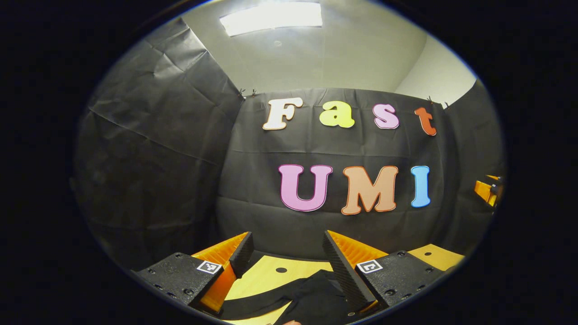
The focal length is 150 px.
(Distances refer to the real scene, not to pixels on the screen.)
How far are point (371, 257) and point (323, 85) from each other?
94.64 inches

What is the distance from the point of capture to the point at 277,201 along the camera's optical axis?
30.17 inches

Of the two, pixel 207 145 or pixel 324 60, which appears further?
pixel 324 60

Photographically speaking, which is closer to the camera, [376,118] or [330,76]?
[376,118]

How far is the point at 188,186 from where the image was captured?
59.0cm

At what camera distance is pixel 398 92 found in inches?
57.56

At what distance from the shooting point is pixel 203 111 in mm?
661

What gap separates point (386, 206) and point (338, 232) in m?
0.30

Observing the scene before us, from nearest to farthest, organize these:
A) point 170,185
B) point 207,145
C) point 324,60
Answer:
point 170,185 → point 207,145 → point 324,60

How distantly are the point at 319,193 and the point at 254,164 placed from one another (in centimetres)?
44.5

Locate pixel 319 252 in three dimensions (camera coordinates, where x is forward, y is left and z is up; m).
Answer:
(0.623, -0.166, -0.544)

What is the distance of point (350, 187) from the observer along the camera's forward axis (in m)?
0.68

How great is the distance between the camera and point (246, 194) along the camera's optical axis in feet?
2.71

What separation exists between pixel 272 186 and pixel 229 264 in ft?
2.39

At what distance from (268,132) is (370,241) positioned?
3.223 ft

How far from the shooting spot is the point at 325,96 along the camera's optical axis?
3.024 feet

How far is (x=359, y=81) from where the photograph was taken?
1614mm

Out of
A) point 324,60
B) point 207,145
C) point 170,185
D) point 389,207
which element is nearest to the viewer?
point 170,185

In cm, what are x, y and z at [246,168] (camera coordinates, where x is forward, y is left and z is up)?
(89.3, 27.0, -3.0)

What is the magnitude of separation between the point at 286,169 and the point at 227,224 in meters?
0.55

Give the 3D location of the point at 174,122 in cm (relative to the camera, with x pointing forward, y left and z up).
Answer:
(46.1, 50.9, 21.0)

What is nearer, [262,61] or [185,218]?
[185,218]

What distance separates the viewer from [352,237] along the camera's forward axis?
0.60 metres
